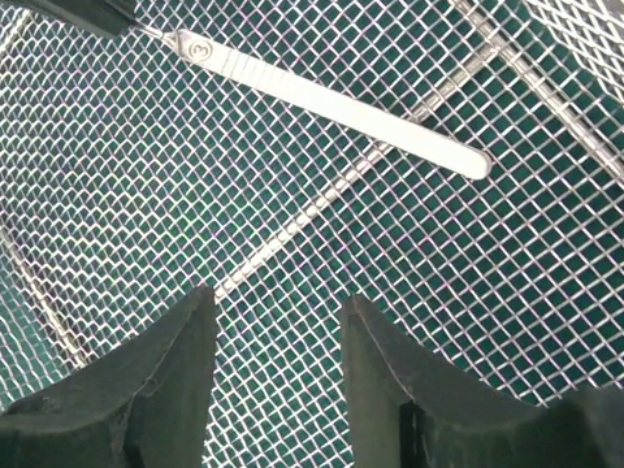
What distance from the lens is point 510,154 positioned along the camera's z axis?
0.174 meters

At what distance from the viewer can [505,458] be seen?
4.6 centimetres

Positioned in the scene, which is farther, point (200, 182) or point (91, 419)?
point (200, 182)

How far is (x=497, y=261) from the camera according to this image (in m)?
0.177

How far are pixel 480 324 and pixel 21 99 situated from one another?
219 mm

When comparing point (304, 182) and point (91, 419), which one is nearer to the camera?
point (91, 419)

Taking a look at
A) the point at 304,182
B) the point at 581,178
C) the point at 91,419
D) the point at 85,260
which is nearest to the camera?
the point at 91,419

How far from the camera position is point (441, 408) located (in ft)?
0.236

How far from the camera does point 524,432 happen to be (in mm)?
43

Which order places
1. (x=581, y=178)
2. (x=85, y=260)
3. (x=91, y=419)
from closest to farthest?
(x=91, y=419) < (x=581, y=178) < (x=85, y=260)

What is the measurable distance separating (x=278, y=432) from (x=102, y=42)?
173 mm

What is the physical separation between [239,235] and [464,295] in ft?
0.276

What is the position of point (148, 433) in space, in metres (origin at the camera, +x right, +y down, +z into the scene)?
(-0.022, 0.027, 0.075)

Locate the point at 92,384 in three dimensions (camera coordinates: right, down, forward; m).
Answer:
(-0.033, 0.022, 0.082)

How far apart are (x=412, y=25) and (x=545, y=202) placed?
69 mm

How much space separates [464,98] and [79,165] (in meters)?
0.161

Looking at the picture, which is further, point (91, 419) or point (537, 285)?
point (537, 285)

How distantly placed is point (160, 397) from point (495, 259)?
125 mm

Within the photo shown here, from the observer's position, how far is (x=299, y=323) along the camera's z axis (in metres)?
0.204

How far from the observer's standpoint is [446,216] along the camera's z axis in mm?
182

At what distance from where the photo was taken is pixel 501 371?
17.8 centimetres

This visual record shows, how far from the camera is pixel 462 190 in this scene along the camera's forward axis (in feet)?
0.586

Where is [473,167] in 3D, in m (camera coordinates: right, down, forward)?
(0.050, -0.021, 0.176)
